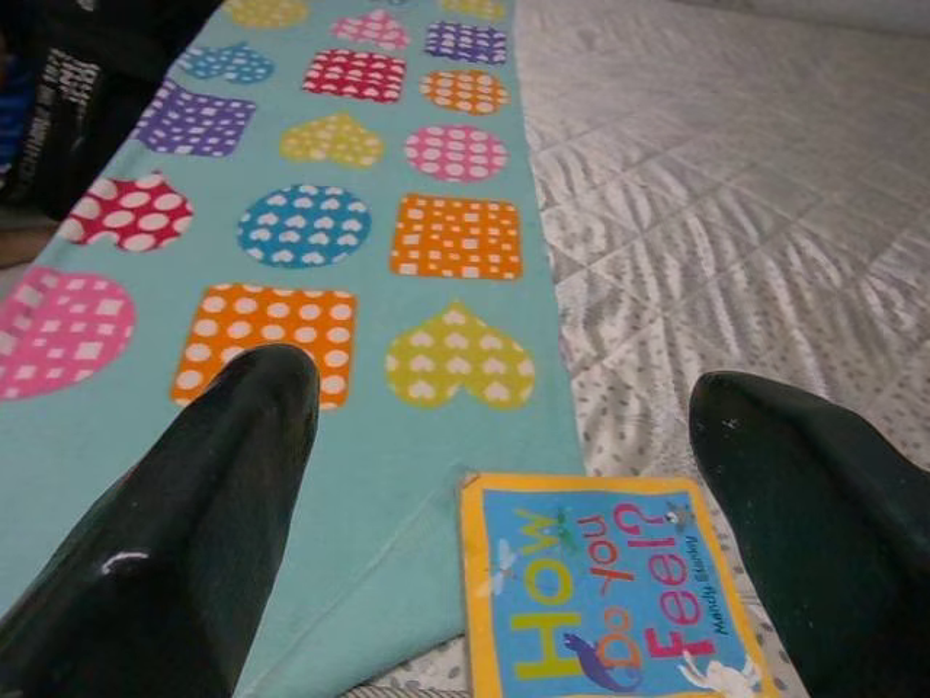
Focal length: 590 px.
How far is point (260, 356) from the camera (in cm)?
9.0
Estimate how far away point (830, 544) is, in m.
0.067
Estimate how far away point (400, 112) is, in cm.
78.4
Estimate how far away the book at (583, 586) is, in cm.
40.6
